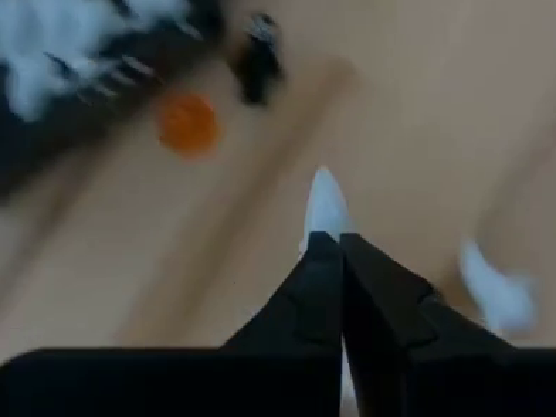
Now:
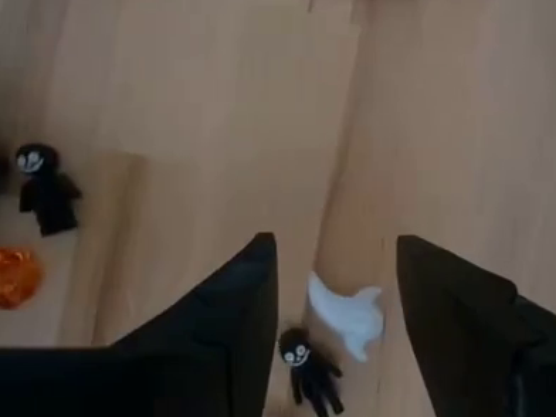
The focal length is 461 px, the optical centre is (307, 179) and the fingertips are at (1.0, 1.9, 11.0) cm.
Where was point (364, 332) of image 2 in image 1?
[508, 311]
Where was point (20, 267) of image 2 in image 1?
[208, 119]
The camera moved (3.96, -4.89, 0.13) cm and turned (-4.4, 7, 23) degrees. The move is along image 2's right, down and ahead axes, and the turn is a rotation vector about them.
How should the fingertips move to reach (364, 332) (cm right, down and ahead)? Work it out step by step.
Match in image 1: (508, 311)
Lens distortion: small
Corrected for the turn = (508, 311) rotated by (4.4, -7, -23) degrees = (469, 197)
Parallax in y = 197 − 332 = -135 px
Pixels from centre = 197 − 179 = 18 px
Depth = (focal length × move down − pixels from centre × move ahead) ÷ parallax = (461 × (-4.89) − 18 × 0.13) ÷ (-135) = (-2254.29 − 2.34) ÷ (-135) = -2256.63 ÷ (-135) = 16.7 cm
Right of the camera = (x − centre x) × depth ÷ focal length = (364 − 307) × 16.7 ÷ 461 = 2.1 cm
Down from the camera = (y − centre y) × depth ÷ focal length = (332 − 179) × 16.7 ÷ 461 = 5.5 cm
From the fingertips = (right, down, depth) − fingertips = (2.1, 5.5, 16.7) − (1.0, 1.9, 11.0) = (1.1, 3.6, 5.7) cm
Between the fingers? no
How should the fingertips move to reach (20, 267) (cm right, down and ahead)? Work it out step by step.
Match in image 1: (208, 119)
Lens distortion: small
Corrected for the turn = (208, 119) rotated by (4.4, -7, -23) degrees = (124, 138)
Parallax in y = 138 − 267 = -129 px
Pixels from centre = 138 − 179 = -41 px
Depth = (focal length × move down − pixels from centre × move ahead) ÷ parallax = (461 × (-4.89) − (-41) × 0.13) ÷ (-129) = (-2254.29 − (-5.33)) ÷ (-129) = -2248.96 ÷ (-129) = 17.4 cm
Right of the camera ≈ -11.0 cm
Down from the camera ≈ 3.4 cm
From the fingertips = (right, down, depth) − fingertips = (-11.0, 3.4, 17.4) − (1.0, 1.9, 11.0) = (-12.0, 1.5, 6.4) cm
Between the fingers? no
